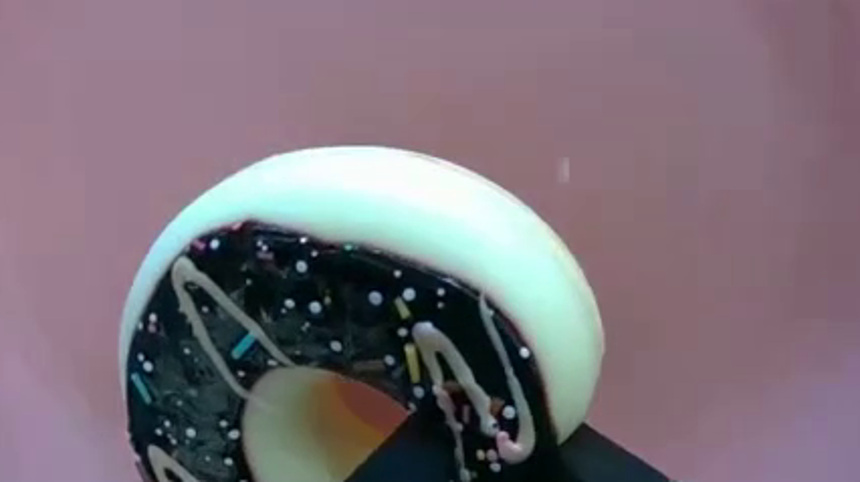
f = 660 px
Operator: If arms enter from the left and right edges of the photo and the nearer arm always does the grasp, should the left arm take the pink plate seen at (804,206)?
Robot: no
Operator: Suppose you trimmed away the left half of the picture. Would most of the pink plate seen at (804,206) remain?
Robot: yes
